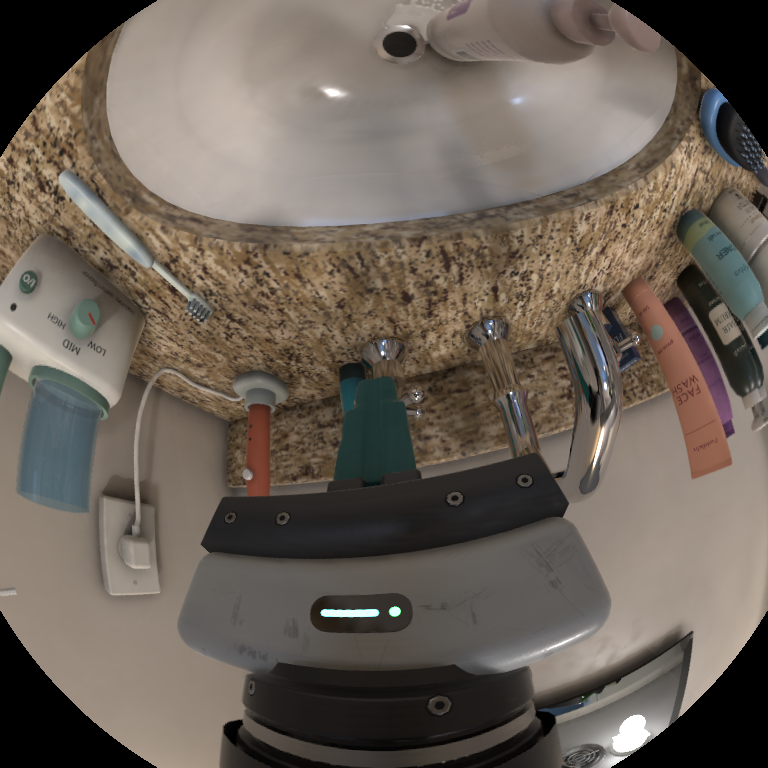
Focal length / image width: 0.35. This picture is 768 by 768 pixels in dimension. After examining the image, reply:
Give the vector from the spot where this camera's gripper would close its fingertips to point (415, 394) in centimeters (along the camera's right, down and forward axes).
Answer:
(2.9, 0.0, 7.4)

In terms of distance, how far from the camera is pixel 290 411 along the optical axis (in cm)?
38.2

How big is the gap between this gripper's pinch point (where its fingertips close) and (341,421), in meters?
0.209

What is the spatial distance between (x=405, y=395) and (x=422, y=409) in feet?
0.141

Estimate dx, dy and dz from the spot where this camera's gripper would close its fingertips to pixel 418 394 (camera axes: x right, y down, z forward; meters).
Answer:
(0.032, 0.000, 0.074)

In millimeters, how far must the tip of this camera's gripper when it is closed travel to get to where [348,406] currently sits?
128

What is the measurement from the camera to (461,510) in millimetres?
54

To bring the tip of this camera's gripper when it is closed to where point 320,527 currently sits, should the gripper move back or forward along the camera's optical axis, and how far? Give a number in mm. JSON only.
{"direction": "back", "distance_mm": 97}

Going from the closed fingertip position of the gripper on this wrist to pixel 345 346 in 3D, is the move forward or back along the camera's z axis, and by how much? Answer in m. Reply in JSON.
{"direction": "forward", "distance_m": 0.118}

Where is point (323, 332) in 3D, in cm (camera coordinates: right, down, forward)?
(-5.7, -4.8, 24.5)

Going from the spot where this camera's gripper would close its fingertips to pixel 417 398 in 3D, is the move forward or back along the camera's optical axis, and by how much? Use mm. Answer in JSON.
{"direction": "forward", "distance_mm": 75}

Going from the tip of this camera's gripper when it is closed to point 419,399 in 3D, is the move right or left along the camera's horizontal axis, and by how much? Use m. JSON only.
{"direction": "right", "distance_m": 0.033}

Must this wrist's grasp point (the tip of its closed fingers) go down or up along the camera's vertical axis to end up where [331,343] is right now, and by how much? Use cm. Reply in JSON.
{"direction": "up", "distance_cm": 4.9}

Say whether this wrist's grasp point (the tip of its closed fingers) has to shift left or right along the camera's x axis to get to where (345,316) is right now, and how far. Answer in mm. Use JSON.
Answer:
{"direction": "left", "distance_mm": 31}

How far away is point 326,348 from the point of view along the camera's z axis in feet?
0.884

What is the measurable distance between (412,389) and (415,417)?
2.08 inches

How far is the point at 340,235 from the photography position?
0.170 m

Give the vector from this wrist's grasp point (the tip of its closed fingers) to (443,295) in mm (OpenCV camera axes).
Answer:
(54, -85, 66)

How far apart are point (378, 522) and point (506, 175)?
0.879ft

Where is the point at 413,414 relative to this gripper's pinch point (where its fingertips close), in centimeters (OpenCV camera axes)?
(3.2, 2.2, 11.6)
